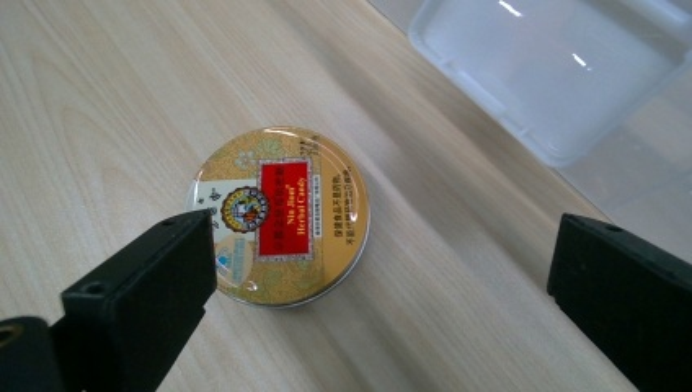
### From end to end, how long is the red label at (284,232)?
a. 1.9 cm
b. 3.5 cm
b

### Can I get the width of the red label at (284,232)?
1.5 cm

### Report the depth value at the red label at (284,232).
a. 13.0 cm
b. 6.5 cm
a

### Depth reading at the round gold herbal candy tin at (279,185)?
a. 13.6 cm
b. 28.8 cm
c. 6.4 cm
a

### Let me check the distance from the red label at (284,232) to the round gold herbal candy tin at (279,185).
1.9 cm

